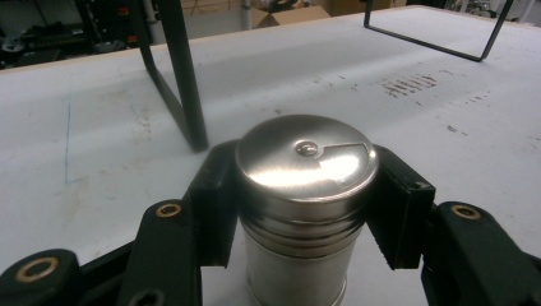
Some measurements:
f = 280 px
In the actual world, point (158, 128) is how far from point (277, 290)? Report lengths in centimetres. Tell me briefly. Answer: The vector from point (158, 128) to point (277, 290) has a length of 18.4 cm.
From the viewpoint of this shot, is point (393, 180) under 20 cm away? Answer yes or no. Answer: Yes
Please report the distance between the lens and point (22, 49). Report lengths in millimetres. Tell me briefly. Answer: The camera sees point (22, 49) at a depth of 2181 mm.
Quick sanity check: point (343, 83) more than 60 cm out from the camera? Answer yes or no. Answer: No
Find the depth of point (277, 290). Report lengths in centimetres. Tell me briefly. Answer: The camera is separated from point (277, 290) by 8.9 cm.
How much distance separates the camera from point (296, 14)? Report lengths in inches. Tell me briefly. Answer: In this image, the depth of point (296, 14) is roughly 84.2 in.
